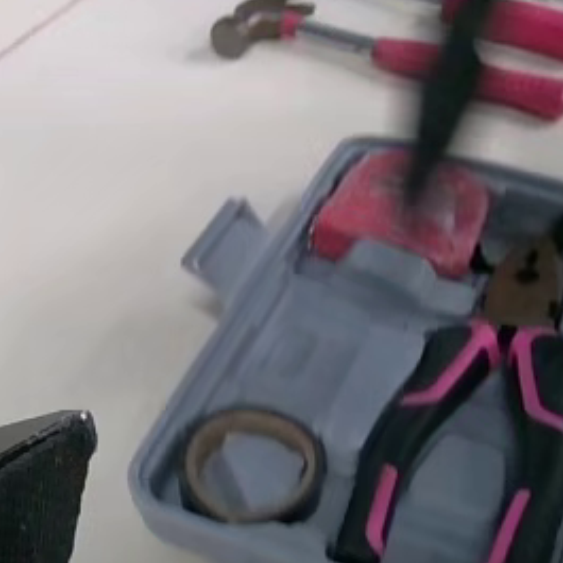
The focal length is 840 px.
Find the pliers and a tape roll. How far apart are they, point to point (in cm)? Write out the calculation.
Pliers: at (517, 332), depth: about 27.8 cm
Tape roll: at (266, 423), depth: about 25.4 cm
Offset across the image: about 8.7 cm
Depth offset = 27.8 - 25.4 = 2.4 cm
Total distance = sqrt(offset across the image^2 + depth offset^2) = sqrt(8.7^2 + 2.4^2) = 9.0 cm
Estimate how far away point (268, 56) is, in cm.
43.1
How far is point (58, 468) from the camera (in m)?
0.09
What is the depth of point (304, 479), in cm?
24.1
